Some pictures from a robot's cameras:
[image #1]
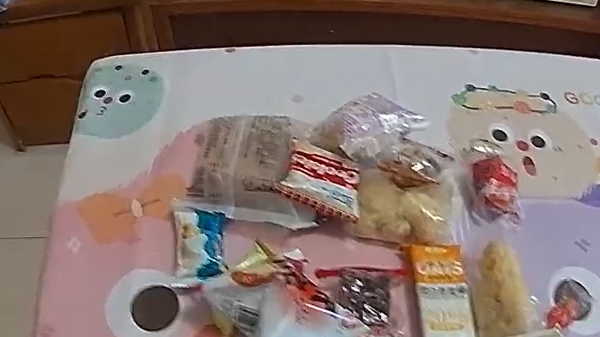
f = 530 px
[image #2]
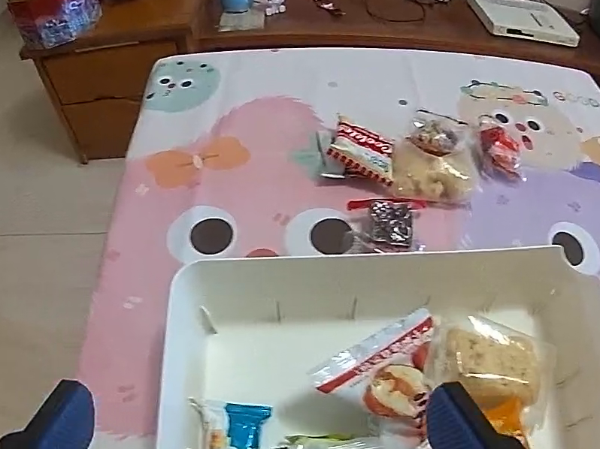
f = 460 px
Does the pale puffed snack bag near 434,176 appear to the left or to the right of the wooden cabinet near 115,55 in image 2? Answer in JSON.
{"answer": "right"}
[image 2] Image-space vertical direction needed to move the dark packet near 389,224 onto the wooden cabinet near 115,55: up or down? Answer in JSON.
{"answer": "up"}
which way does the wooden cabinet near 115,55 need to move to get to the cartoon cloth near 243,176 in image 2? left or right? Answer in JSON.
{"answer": "right"}
